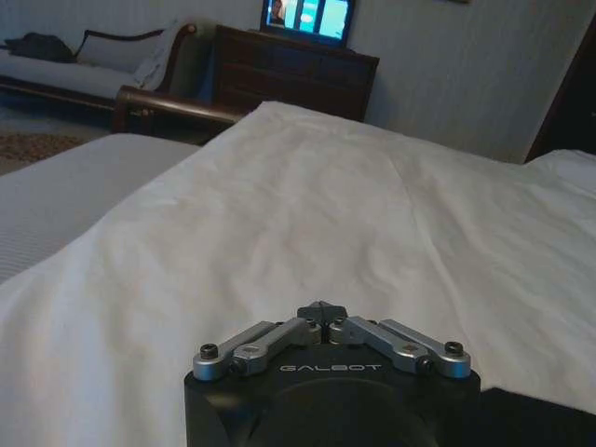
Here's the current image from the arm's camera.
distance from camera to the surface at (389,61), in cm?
301.4cm

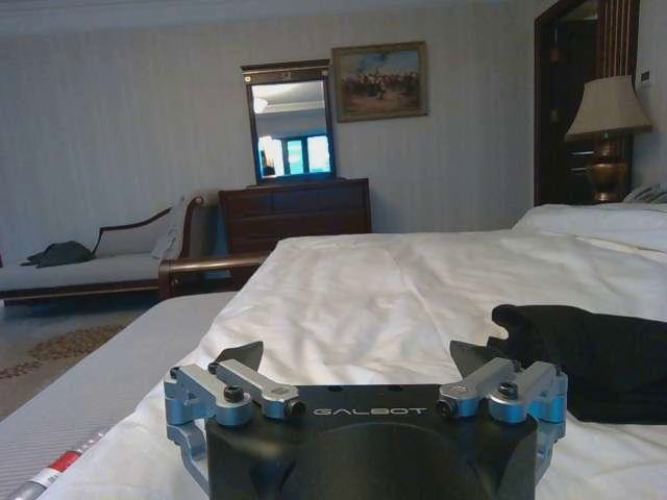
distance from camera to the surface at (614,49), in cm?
259.4cm

